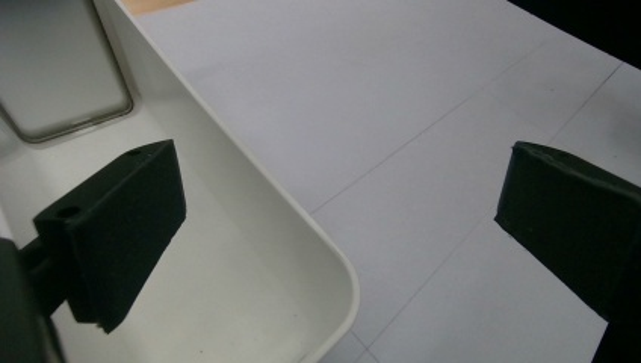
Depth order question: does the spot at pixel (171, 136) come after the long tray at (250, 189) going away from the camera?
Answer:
yes
